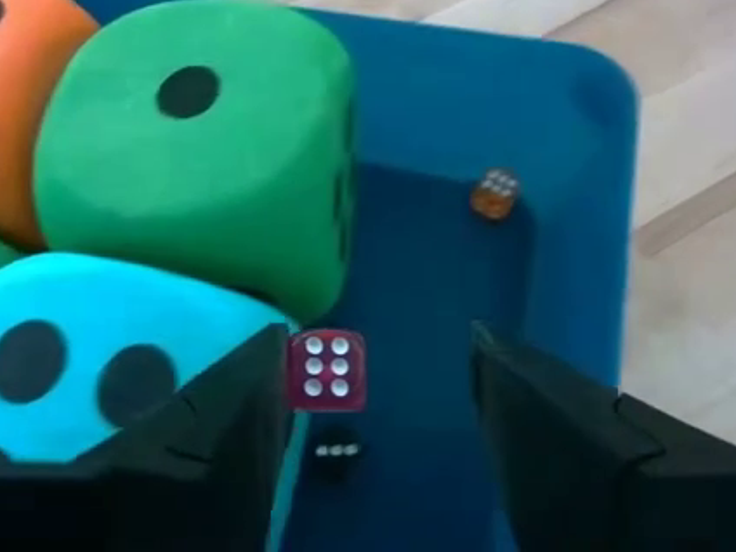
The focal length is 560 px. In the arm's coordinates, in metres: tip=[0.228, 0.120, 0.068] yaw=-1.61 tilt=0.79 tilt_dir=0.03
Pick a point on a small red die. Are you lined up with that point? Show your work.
Small red die: at (328, 349)
Going straight down, the gripper lands at: (380, 411)
Offset right in the picture ≈ -0.010 m
Offset up in the picture ≈ -0.003 m
Picture right, in the arm's axes = (cos(yaw), sin(yaw)) = (cos(-1.61), sin(-1.61)) = (-0.039, -0.999)
Picture up, in the arm's axes = (-sin(yaw), cos(yaw)) = (0.999, -0.039)
Move = offset right × picture right + offset up × picture up = -0.010 × (-0.039, -0.999) + (-0.003) × (0.999, -0.039) = (-0.003, 0.010) m
Goal = tip + move = (0.228, 0.120) + (-0.003, 0.010) = (0.225, 0.130) m
Distance to move = √((-0.003)² + 0.010²) = 0.010 m
Lined up (within 0.02 m)? 0.010 < 0.02, so yes
